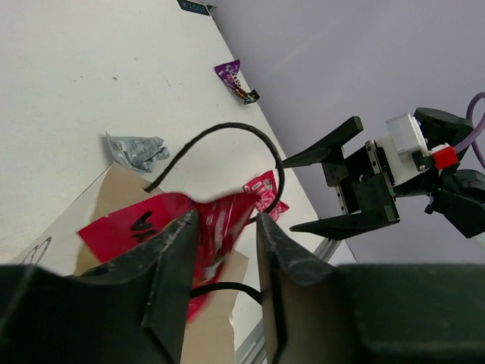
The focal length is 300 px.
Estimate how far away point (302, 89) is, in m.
0.776
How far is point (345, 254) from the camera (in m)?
0.824
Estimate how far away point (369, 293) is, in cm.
3.2
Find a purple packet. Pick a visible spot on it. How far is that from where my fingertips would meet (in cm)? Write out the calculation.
Where the fingertips would meet: at (226, 218), depth ≈ 14.9 cm
Purple packet: at (226, 71), depth ≈ 69.9 cm
Forward = object depth − fingertip depth = 69.9 − 14.9 = 55.0 cm
Right of the fingertips ≈ -2.0 cm
Down from the fingertips ≈ -28.3 cm
Total distance = √(forward² + right² + down²) = √(55.0² + (-2.0)² + (-28.3)²) = 61.9 cm
